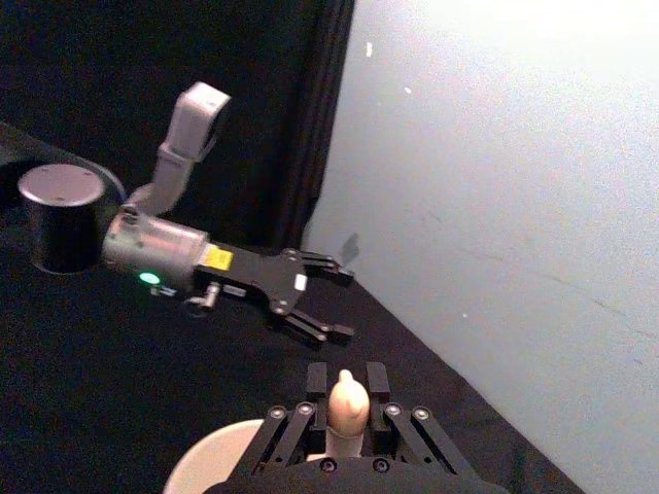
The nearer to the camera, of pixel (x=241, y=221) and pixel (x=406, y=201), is pixel (x=406, y=201).
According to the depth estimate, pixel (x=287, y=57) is 0.924 meters from the camera.
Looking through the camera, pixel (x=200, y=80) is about 0.852 meters away.
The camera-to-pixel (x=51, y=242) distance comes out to 0.327 meters.
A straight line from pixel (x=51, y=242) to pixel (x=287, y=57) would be 0.749 meters long.
